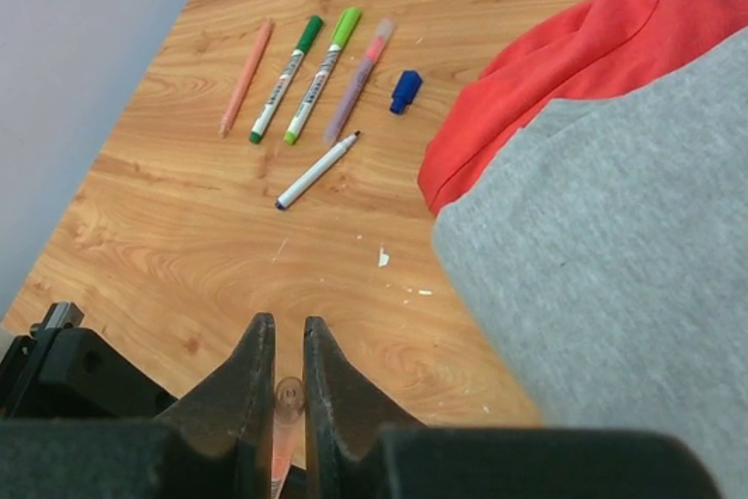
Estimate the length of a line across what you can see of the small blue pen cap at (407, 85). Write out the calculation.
Actual size ≈ 3.5 cm
Edges: (394, 113), (415, 71)
Apparent size = √((415 - 394)² + (113 - 71)²) = 47 px
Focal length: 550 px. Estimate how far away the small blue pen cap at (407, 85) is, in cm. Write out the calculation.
Depth = focal length × actual size / apparent size = 550 × 3.5 / 47 = 41.0 cm
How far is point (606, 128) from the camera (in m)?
0.268
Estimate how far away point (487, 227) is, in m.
0.287
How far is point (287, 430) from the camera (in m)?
0.342
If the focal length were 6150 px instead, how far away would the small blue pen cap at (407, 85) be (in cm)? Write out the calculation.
Depth = focal length × actual size / apparent size = 6150 × 3.5 / 47 = 458.0 cm
